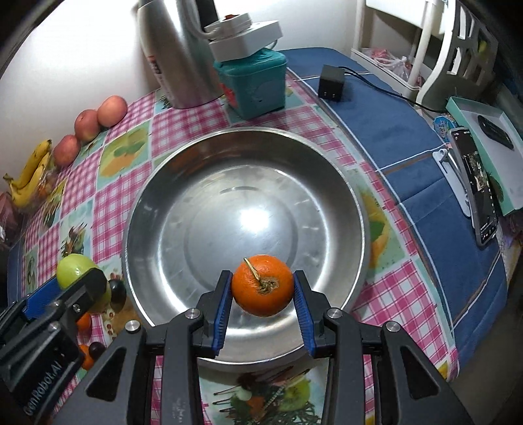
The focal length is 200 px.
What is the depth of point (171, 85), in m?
0.24
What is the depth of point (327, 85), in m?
0.23
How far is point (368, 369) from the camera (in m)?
0.12
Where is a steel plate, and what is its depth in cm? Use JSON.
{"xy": [237, 194], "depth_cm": 20.9}
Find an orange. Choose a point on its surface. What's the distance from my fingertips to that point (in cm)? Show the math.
Where the fingertips would meet: at (262, 280), depth ≈ 12.9 cm
Orange: at (264, 298), depth ≈ 9.4 cm
Forward = object depth − fingertip depth = 9.4 − 12.9 = -3.5 cm
Right of the fingertips ≈ 0.1 cm
Down from the fingertips ≈ 0.0 cm
Total distance = √(forward² + right² + down²) = √((-3.5)² + 0.1² + 0.0²) = 3.5 cm
